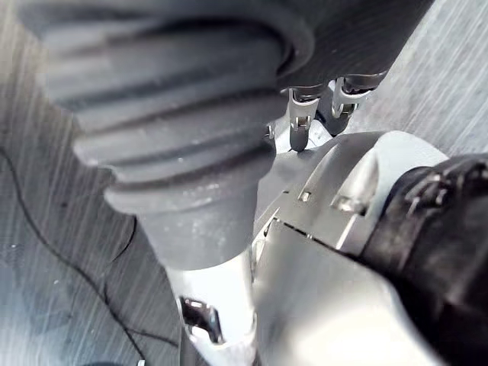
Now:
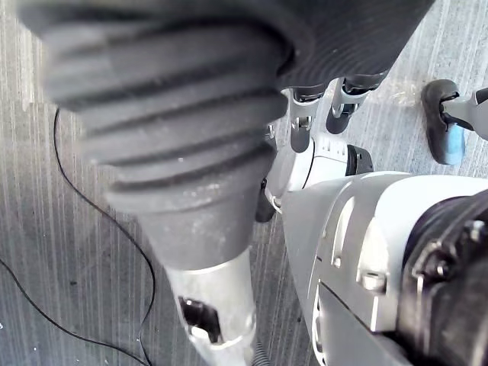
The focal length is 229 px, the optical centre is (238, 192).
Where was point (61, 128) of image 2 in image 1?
hidden
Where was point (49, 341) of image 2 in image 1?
[26, 245]
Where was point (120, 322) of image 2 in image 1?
[92, 253]
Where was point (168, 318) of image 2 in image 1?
[133, 267]
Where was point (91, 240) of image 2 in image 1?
[92, 174]
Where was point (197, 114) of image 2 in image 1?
on the gripper
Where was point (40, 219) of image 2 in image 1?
[56, 138]
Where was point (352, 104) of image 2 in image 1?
on the gripper
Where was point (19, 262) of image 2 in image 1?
[24, 168]
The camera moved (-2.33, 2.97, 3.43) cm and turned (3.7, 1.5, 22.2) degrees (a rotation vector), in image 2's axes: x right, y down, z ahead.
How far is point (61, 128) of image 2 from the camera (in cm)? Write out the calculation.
In image 1: hidden, so can't triangulate
Depth by eye ≈ 62.5 cm
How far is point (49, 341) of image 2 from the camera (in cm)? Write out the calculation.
In image 1: (26, 245)
Lens distortion: small
Corrected for the turn = (26, 245) rotated by (-3.7, -1.5, -22.2) degrees = (49, 344)
Disparity in y = 344 − 341 = 3 px, too small to triangulate
Depth by eye ≈ 80.3 cm
